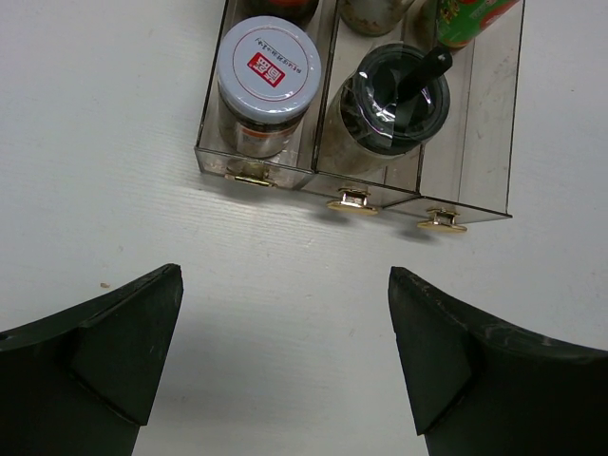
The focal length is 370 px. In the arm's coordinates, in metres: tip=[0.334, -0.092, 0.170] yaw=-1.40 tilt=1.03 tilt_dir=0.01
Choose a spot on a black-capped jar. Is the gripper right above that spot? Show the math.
Black-capped jar: pixel (394, 95)
Going straight down, the gripper lands at: (241, 275)
Error right in the image ≈ 0.071 m
Error up in the image ≈ 0.101 m
Image right, in the arm's axes = (cos(yaw), sin(yaw)) = (cos(-1.40), sin(-1.40)) = (0.170, -0.985)
Image up, in the arm's axes = (-sin(yaw), cos(yaw)) = (0.985, 0.170)
Move = error right × image right + error up × image up = 0.071 × (0.170, -0.985) + 0.101 × (0.985, 0.170) = (0.112, -0.053) m
New position = tip + move = (0.334, -0.092) + (0.112, -0.053) = (0.446, -0.145) m
Distance to move = √(0.112² + (-0.053)²) = 0.124 m
Lined up (within 0.02 m)? 0.124 ≥ 0.02, so no
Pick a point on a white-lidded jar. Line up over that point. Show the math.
White-lidded jar: pixel (267, 71)
Going straight down, the gripper lands at: (241, 275)
Error right in the image ≈ 0.001 m
Error up in the image ≈ 0.116 m
Image right, in the arm's axes = (cos(yaw), sin(yaw)) = (cos(-1.40), sin(-1.40)) = (0.170, -0.985)
Image up, in the arm's axes = (-sin(yaw), cos(yaw)) = (0.985, 0.170)
Move = error right × image right + error up × image up = 0.001 × (0.170, -0.985) + 0.116 × (0.985, 0.170) = (0.114, 0.019) m
New position = tip + move = (0.334, -0.092) + (0.114, 0.019) = (0.448, -0.073) m
Distance to move = √(0.114² + 0.019²) = 0.116 m
Already lined up (within 0.02 m)? 0.116 ≥ 0.02, so no
